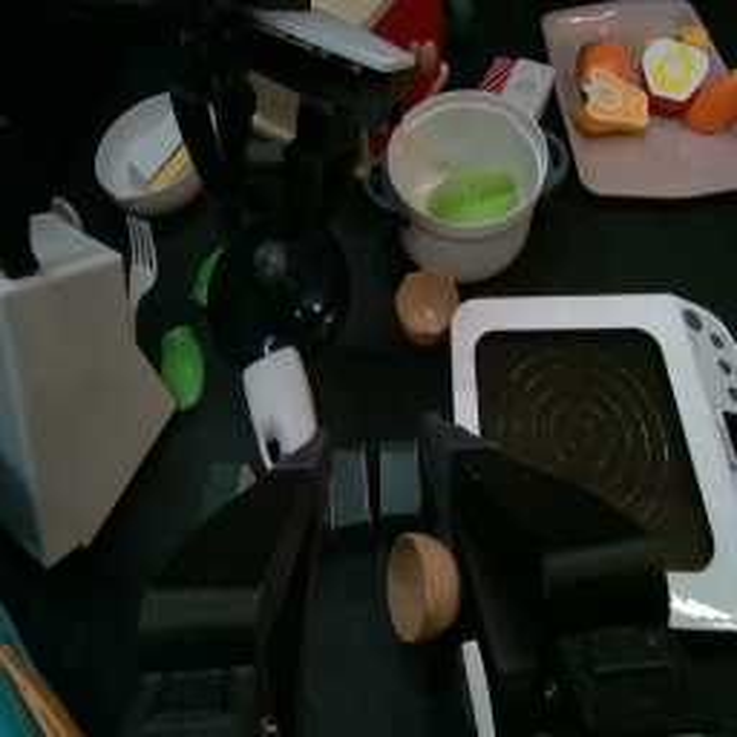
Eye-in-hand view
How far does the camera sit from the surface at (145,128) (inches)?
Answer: 18 in
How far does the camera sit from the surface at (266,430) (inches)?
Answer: 11 in
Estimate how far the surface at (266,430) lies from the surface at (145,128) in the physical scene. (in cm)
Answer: 32 cm
